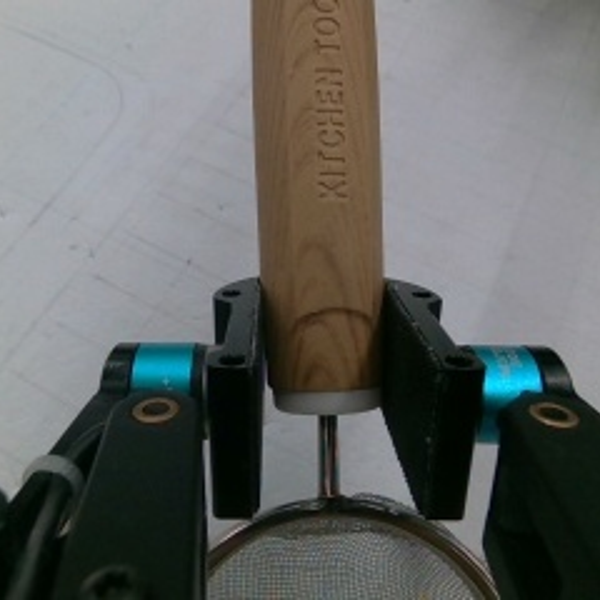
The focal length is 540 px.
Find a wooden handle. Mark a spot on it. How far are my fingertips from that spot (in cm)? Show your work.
Where the fingertips would meet: at (316, 336), depth ≈ 11.4 cm
Wooden handle: at (311, 33), depth ≈ 8.9 cm
Ahead = object depth − fingertip depth = 8.9 − 11.4 = -2.5 cm
Right of the fingertips ≈ -0.3 cm
Down from the fingertips ≈ -5.1 cm
Distance = √(ahead² + right² + down²) = √((-2.5)² + (-0.3)² + (-5.1)²) = 5.7 cm
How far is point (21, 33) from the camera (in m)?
0.23
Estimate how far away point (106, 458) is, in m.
0.06
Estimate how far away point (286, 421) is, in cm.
16.4
